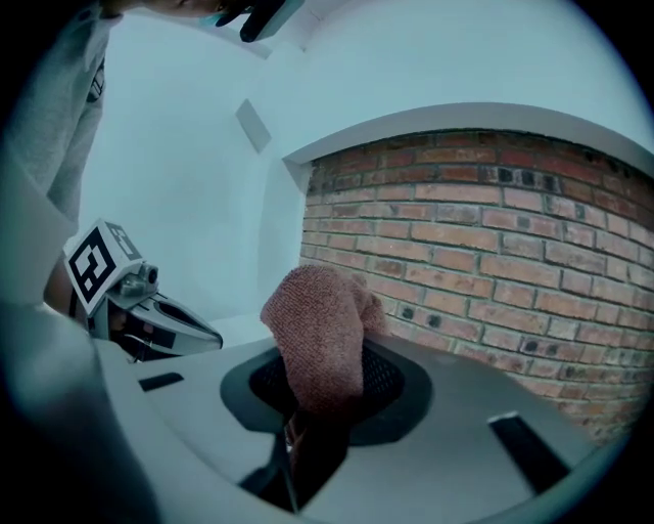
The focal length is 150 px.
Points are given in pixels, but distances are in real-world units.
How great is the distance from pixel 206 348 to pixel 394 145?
0.68 m

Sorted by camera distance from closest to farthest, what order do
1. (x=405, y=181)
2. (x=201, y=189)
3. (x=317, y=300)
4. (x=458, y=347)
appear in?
(x=317, y=300), (x=458, y=347), (x=405, y=181), (x=201, y=189)

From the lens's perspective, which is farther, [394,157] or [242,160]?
[242,160]

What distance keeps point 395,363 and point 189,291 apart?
64.6cm

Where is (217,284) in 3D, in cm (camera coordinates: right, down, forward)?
(-41.9, 10.3, 50.7)

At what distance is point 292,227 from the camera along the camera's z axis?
72.4 centimetres

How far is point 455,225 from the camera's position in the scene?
13.47 inches

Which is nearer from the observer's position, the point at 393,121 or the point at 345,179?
the point at 393,121

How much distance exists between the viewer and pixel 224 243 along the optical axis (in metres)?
0.52

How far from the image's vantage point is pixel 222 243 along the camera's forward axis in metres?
0.52

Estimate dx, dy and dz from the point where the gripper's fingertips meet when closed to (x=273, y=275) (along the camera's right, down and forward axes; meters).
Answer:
(-0.244, 0.034, 0.576)

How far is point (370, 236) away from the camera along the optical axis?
0.51 m

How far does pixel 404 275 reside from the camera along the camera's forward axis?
429 millimetres

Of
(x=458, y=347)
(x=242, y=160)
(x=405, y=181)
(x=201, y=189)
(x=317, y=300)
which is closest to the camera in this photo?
(x=317, y=300)

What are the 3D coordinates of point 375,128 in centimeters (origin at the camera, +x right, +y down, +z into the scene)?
(14.1, -38.3, 37.4)

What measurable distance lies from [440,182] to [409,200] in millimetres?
107

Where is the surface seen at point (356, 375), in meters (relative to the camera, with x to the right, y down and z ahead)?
(0.014, 0.060, 0.067)

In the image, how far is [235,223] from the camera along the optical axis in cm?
54.6

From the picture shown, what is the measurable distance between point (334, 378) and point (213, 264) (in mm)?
610

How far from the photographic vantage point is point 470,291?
1.017 feet

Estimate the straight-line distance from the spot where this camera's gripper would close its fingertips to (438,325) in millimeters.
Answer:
422

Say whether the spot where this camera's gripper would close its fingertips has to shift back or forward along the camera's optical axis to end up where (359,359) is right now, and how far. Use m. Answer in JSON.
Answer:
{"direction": "back", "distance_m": 0.036}

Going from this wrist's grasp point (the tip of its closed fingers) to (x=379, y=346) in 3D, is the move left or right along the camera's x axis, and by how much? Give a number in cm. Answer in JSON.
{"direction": "right", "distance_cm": 3.4}

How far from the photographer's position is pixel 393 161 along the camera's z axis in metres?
0.45

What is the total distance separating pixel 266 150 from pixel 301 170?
0.20 m

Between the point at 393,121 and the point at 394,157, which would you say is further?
the point at 394,157

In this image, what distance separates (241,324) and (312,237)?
1.505 feet
